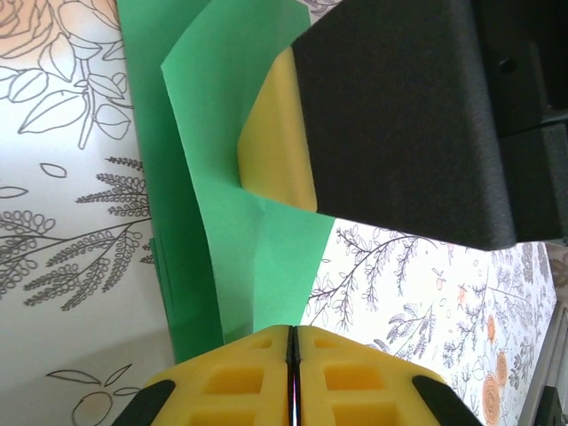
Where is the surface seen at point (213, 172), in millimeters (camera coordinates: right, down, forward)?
(-22, -12, 101)

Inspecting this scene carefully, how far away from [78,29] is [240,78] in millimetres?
46

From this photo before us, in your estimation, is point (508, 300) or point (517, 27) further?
point (508, 300)

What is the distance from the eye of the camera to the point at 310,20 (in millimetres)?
162

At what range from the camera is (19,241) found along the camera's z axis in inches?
3.01

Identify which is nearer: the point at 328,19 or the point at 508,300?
the point at 328,19

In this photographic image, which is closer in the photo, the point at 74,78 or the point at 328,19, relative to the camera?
the point at 328,19

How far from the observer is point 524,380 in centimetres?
34.2

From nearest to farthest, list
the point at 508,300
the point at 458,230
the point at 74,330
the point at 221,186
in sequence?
1. the point at 458,230
2. the point at 74,330
3. the point at 221,186
4. the point at 508,300

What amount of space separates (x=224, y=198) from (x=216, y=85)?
3.5 centimetres

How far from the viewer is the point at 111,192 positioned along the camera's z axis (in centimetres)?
9.2

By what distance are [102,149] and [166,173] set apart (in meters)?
0.02

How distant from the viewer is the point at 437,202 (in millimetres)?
62

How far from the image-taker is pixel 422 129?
6.2 centimetres

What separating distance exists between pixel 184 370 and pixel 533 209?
72mm

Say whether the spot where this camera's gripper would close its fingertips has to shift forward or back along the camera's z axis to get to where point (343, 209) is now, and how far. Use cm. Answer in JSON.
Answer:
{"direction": "back", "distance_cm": 2.4}

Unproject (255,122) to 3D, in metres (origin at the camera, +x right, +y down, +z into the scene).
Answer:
(-0.008, -0.023, 0.089)

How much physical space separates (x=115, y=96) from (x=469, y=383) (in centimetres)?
27.7

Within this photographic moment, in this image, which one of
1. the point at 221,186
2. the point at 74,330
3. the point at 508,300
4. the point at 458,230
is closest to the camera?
the point at 458,230

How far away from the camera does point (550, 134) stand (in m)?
0.06

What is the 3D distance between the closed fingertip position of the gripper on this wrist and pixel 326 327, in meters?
0.05

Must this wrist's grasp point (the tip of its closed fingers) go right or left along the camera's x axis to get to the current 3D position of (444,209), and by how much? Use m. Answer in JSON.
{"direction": "right", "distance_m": 0.026}

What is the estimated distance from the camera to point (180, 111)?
98 millimetres

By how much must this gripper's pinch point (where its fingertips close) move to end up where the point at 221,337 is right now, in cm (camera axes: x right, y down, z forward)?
(-2.2, 0.4, 1.3)

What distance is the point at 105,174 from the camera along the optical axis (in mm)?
91

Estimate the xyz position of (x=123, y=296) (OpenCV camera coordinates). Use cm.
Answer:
(-4.3, 2.2, 9.0)
